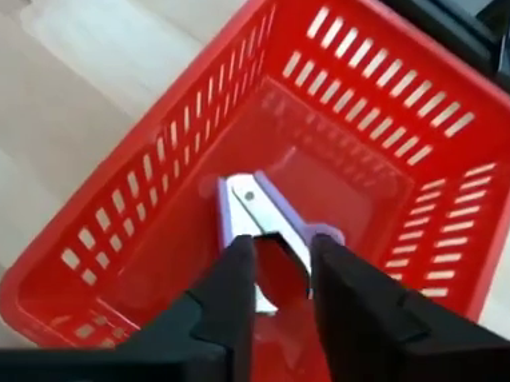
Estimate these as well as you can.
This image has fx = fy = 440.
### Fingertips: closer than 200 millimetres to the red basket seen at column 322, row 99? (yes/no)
Yes

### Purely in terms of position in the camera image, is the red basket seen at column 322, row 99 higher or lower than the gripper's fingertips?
Higher

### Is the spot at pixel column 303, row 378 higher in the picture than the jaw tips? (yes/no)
No

